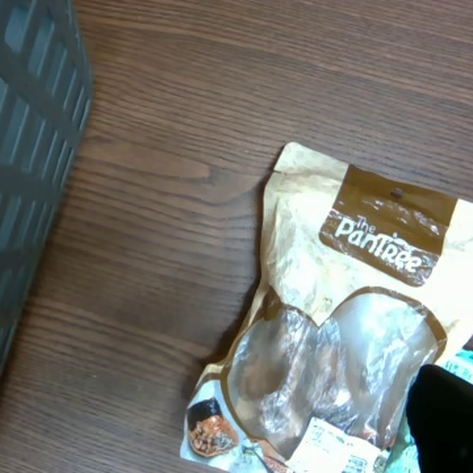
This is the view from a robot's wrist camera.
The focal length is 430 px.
How far must the end effector move forward until its tips are level with the brown Pantree snack bag at pixel column 364, row 329? -> 0.140 m.
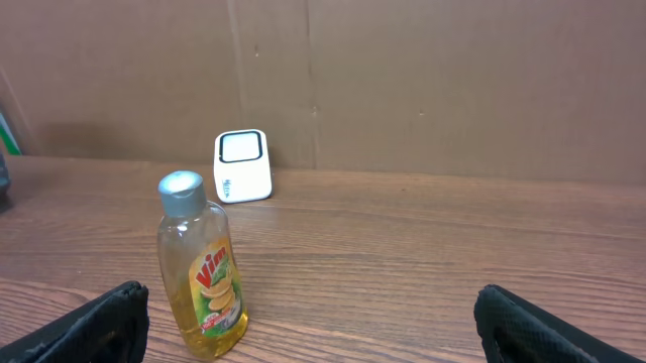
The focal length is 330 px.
How far must the end effector move forward until its tips are level with the yellow bottle? -> 0.127 m.
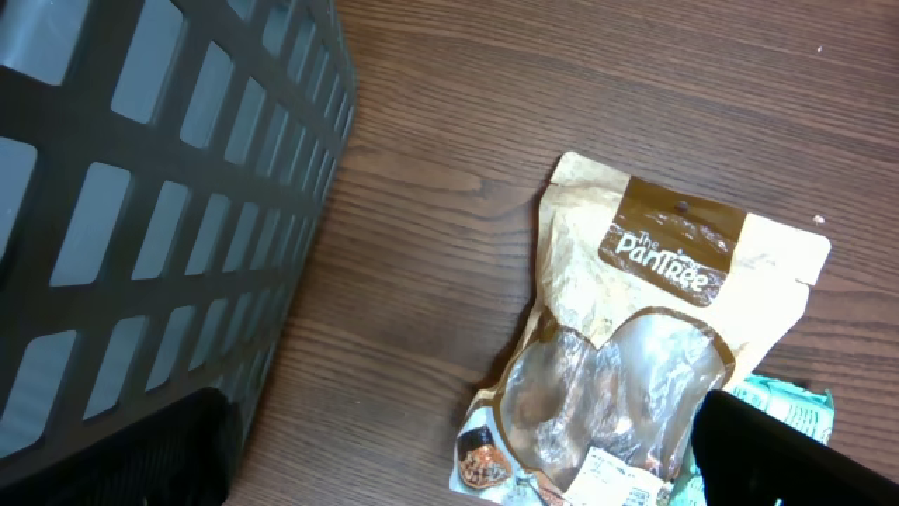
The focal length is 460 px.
How far must the end effector move forward until its tips are level with the snack pouch at pixel column 634, row 367? -> 0.136 m.
